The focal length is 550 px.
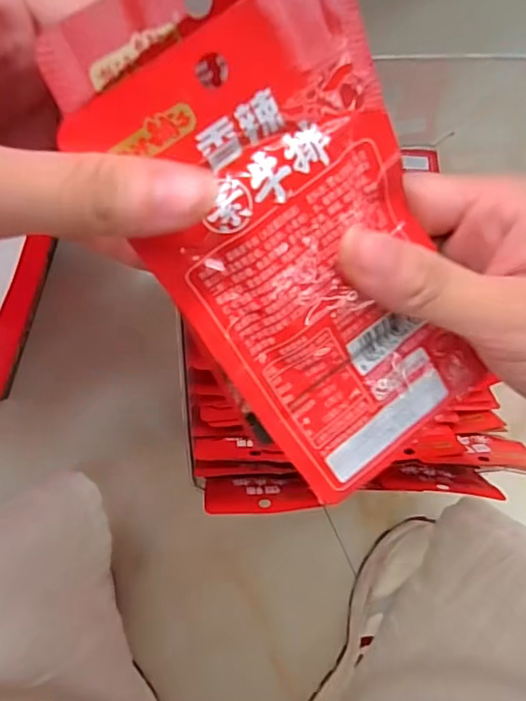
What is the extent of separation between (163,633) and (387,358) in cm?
42.5

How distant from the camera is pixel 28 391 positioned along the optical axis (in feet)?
1.576

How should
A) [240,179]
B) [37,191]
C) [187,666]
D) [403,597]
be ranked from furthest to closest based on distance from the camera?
[187,666] → [403,597] → [240,179] → [37,191]

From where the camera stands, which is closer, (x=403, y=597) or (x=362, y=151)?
(x=362, y=151)

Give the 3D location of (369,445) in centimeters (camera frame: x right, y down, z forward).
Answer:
(3.7, 3.3, 19.4)

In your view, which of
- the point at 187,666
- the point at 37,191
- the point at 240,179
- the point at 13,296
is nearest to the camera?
the point at 37,191

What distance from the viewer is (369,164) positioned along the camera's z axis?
159mm

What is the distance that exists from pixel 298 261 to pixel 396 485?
254mm

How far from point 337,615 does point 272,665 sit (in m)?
0.074

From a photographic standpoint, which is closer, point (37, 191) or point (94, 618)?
point (37, 191)

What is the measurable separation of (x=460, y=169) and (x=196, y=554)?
0.425 m

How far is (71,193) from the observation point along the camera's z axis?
11.5 centimetres

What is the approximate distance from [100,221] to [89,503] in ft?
0.958

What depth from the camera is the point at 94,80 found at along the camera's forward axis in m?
0.122

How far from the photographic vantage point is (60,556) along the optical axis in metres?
0.319

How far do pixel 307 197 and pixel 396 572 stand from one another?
16.33 inches

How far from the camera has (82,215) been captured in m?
0.118

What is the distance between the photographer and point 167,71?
0.409ft

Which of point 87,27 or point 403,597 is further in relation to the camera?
point 403,597

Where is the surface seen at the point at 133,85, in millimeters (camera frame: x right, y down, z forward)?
(-30, -62, 124)

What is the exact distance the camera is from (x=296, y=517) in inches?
20.03

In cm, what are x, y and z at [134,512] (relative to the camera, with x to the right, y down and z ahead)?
(-11.9, 14.9, 50.1)

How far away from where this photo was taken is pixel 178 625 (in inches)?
19.73
